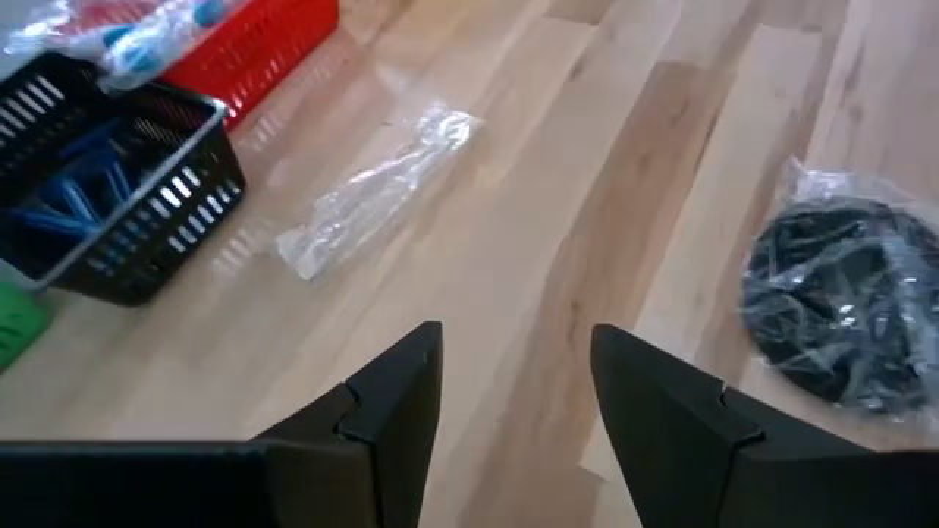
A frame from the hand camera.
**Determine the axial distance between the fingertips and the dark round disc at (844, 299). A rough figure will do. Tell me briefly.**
About 6 centimeters along the axis.

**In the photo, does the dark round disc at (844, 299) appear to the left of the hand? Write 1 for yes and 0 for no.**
0

